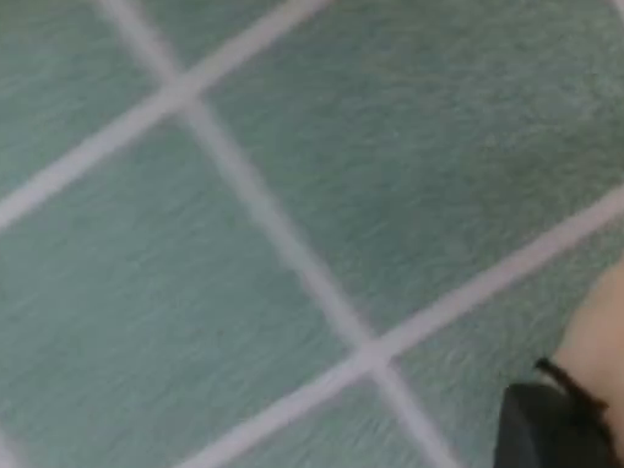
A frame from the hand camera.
please estimate depth for the point at (x=592, y=354)
In centimeters, please. No need to be exact.
12
Give me the direct distance from the point at (x=270, y=433) to the point at (x=612, y=132). In centimeters, please. No need to be exact.
6
From the camera's point of view, is the point at (x=587, y=102) more than 20 centimeters away?
No
What's the depth of the point at (x=520, y=249) in this frame? In centimeters, please. No need to be exact.
14
How far from the camera would you say the point at (x=22, y=228) is? In centimeters, please. No need to be exact.
14
camera to the point at (x=220, y=25) distance pls
In centimeters, please. No need to be exact.
13
